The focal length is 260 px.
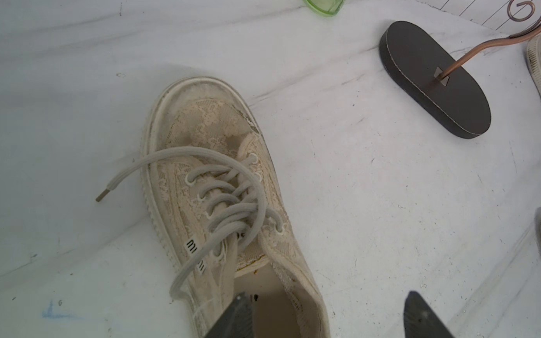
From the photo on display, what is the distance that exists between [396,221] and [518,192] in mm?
264

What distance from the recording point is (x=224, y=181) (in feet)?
0.650

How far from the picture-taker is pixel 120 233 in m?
0.224

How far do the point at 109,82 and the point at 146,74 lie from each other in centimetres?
3.0

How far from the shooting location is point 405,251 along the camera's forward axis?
27.8cm

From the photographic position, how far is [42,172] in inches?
8.88

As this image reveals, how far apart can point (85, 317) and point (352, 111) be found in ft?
0.978

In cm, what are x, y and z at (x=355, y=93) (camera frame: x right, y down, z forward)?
(11.3, -9.4, 32.7)

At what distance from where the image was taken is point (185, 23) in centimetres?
29.2

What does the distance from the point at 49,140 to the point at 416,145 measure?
37.6cm

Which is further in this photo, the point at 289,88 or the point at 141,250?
the point at 289,88

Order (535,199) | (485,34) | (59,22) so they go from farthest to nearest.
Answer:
(485,34) → (535,199) → (59,22)

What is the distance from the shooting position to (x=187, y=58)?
280 mm

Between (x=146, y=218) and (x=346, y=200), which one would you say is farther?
(x=346, y=200)

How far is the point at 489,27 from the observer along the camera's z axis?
509 mm

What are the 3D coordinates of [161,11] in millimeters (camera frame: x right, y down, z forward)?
(-109, -153, 289)

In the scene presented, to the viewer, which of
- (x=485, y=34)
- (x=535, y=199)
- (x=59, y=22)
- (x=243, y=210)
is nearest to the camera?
(x=243, y=210)

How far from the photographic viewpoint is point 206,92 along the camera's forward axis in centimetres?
22.4

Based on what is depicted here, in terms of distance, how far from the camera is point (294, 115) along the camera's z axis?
293mm

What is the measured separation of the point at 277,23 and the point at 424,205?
0.932 feet

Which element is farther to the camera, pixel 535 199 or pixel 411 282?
pixel 535 199

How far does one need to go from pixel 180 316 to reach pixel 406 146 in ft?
0.979

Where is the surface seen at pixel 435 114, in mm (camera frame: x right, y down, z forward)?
(244, -75, 347)
